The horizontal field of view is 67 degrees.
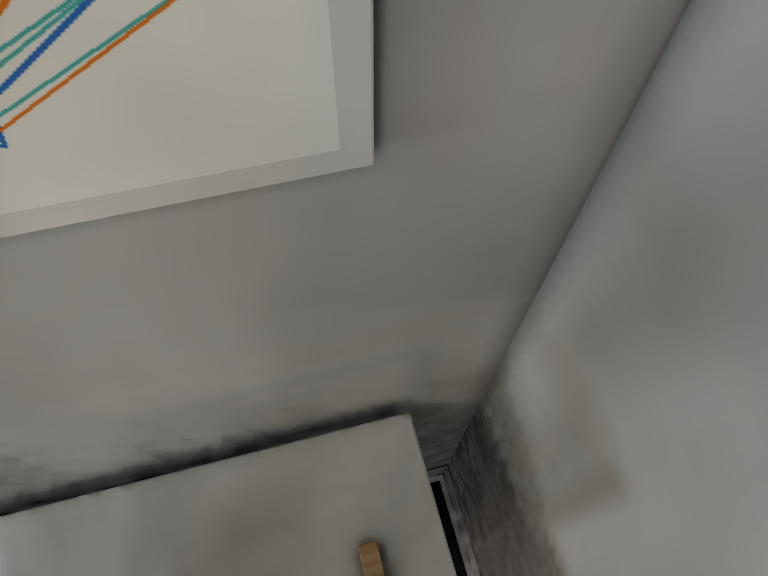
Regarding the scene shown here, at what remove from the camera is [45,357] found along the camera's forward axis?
18.45 inches

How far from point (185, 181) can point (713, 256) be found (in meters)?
0.30

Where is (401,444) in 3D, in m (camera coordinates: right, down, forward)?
(0.024, 0.212, 0.793)

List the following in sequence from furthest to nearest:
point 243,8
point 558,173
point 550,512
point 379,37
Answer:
point 550,512 → point 558,173 → point 379,37 → point 243,8

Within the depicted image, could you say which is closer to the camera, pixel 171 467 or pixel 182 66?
pixel 182 66

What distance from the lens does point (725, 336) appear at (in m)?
0.35

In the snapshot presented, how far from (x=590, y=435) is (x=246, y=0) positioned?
1.609 ft

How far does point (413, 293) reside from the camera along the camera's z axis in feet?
1.77

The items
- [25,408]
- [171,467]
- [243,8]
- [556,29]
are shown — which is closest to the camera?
[243,8]

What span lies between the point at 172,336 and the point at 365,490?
1.261ft

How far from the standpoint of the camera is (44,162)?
27.8 centimetres

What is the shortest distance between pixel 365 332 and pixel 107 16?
1.323 ft

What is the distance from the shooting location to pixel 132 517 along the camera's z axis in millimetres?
746

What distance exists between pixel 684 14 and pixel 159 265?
0.36 metres

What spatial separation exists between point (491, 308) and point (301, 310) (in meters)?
0.21

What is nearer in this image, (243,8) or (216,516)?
(243,8)

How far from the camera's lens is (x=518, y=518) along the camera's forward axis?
883 millimetres

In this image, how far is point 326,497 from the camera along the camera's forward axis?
0.76 metres

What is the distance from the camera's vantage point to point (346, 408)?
79.6 centimetres

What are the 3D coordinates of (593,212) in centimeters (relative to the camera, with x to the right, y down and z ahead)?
(16.7, -6.0, 46.6)

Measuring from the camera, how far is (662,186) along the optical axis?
374mm

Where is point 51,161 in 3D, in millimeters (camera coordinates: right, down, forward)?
(-159, -60, 279)

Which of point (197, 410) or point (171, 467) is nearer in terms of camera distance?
point (197, 410)
